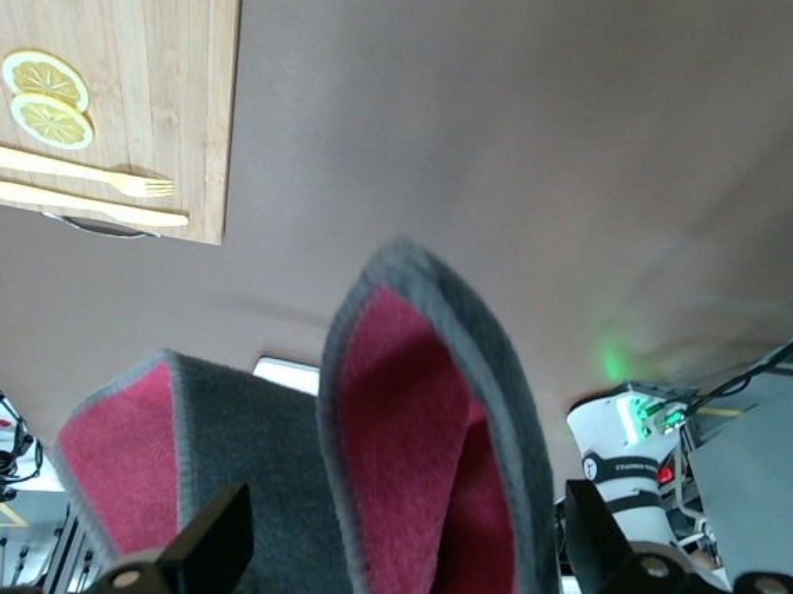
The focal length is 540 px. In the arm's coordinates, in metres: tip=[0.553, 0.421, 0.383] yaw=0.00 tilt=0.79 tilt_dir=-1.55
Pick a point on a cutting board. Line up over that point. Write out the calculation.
Cutting board: at (145, 31)
Spot straight below the gripper: (410, 489)
Error right in the picture ≈ -0.208 m
Error up in the picture ≈ -0.028 m, ignoring height (the point only appears above the landing spot because of the viewpoint)
Picture right, in the arm's axes = (cos(yaw), sin(yaw)) = (cos(0.00), sin(0.00)) = (1.000, 0.000)
Picture up, in the arm's axes = (-sin(yaw), cos(yaw)) = (0.000, 1.000)
Move = error right × picture right + error up × picture up = -0.208 × (1.000, 0.000) + (-0.028) × (0.000, 1.000) = (-0.208, -0.028) m
New position = tip + move = (0.553, 0.421) + (-0.208, -0.028) = (0.345, 0.393) m
Distance to move = √((-0.208)² + (-0.028)²) = 0.210 m
Lined up before the move (within 0.02 m)? 0.210 ≥ 0.02, so no
